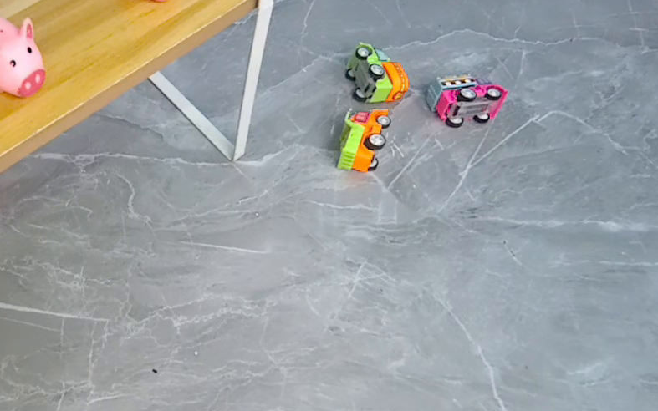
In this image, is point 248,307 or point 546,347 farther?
point 546,347

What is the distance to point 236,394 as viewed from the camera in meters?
0.37

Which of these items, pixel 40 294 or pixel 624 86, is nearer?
pixel 40 294

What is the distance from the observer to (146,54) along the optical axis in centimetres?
28.8

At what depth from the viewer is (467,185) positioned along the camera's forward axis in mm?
507

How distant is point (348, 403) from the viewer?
39.2cm

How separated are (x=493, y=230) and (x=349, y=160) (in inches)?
4.53

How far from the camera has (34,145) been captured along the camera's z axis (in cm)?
25.2

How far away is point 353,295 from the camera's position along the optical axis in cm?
43.3

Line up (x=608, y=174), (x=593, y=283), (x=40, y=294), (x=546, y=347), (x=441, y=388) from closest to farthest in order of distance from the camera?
(x=40, y=294) < (x=441, y=388) < (x=546, y=347) < (x=593, y=283) < (x=608, y=174)

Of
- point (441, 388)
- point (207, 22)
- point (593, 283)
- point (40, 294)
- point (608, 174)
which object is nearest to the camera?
point (207, 22)

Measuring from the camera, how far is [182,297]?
39.5 cm

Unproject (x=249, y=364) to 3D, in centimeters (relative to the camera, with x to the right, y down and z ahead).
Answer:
(-5.5, 10.0, 38.6)

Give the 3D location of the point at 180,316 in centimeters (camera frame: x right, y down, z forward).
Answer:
(-10.4, 7.4, 38.9)

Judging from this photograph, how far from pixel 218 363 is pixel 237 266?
0.229 ft

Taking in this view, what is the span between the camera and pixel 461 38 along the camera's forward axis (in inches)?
23.43

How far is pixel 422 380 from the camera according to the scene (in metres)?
0.41

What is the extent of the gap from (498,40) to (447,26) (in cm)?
4.6

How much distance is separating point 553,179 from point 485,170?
5.0 cm

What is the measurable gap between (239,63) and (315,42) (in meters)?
0.08

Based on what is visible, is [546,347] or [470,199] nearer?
[546,347]

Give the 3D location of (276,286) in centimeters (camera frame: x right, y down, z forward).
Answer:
(-4.1, 5.4, 41.9)

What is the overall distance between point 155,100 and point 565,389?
0.35m
